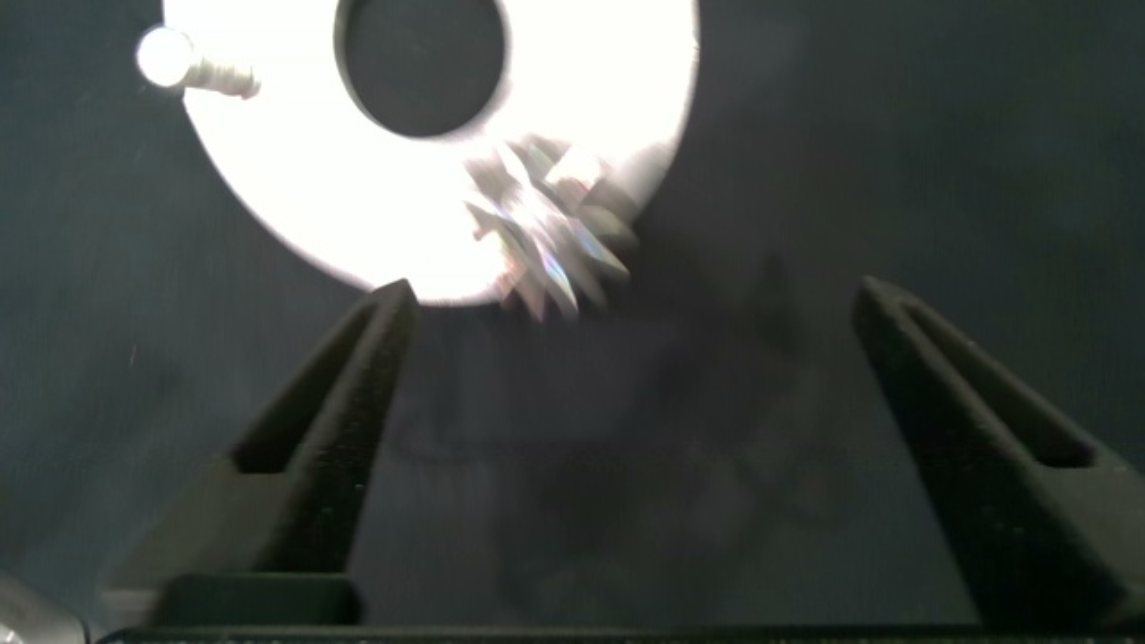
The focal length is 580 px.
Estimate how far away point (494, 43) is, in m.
0.156
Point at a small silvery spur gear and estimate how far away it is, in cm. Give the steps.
Location: (542, 199)
Opposite edges: (527, 141), (577, 292)
Size in pixels = sqrt((577 - 527)^2 + (292 - 141)^2) = 159 px
Real size: about 4.6 cm
Depth = focal length * real size / size in pixels = 580 * 4.6 / 159 = 16.8 cm
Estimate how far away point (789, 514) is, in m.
0.201
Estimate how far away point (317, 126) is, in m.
0.156
